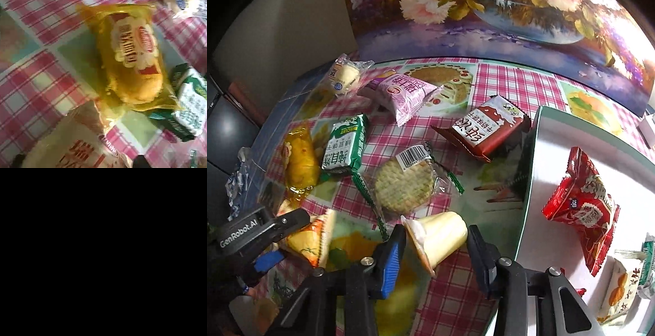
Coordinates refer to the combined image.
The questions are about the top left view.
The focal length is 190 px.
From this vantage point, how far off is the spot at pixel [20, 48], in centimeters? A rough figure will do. 14 centimeters.
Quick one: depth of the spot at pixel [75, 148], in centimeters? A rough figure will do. 10 centimeters.
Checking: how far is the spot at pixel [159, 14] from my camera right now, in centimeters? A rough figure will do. 22 centimeters.
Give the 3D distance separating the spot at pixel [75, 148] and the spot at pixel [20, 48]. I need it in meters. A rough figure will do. 0.10 meters.
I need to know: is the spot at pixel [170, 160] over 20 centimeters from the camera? No.
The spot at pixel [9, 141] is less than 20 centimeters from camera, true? Yes.
